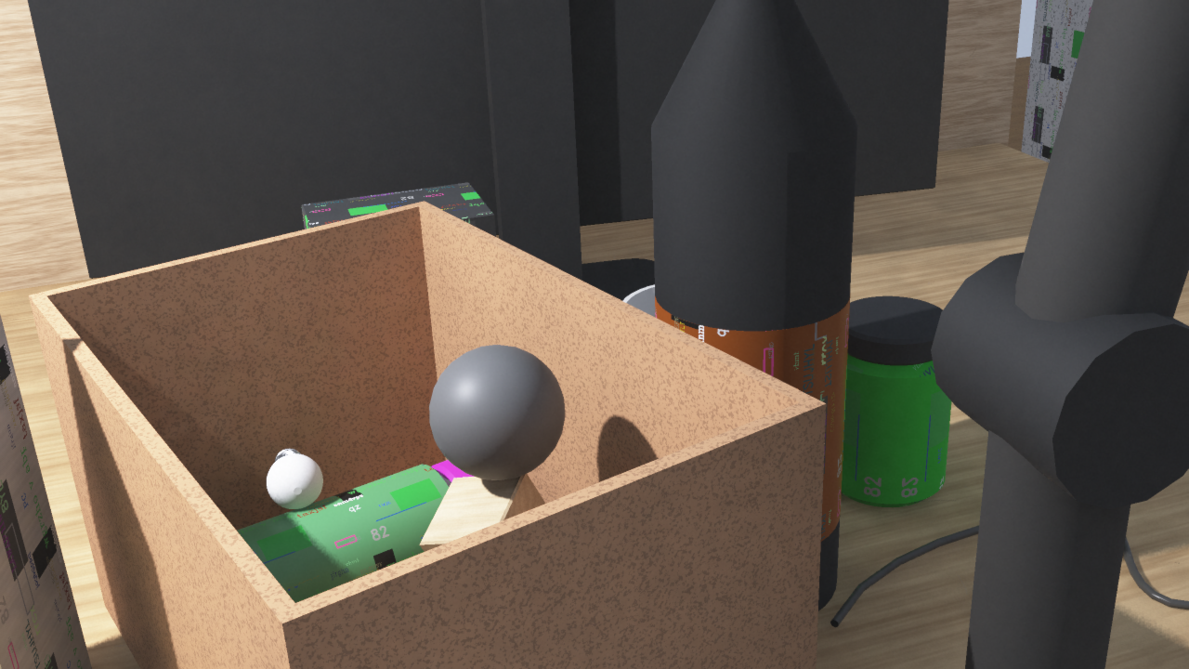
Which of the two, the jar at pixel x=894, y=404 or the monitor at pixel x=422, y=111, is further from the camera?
The monitor
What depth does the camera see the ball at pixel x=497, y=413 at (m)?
Roughly 0.484 metres
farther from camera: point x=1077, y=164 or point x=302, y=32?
Point x=302, y=32
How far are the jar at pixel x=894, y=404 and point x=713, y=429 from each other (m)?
Roughly 0.199 metres
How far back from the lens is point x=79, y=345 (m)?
Roughly 0.508 metres
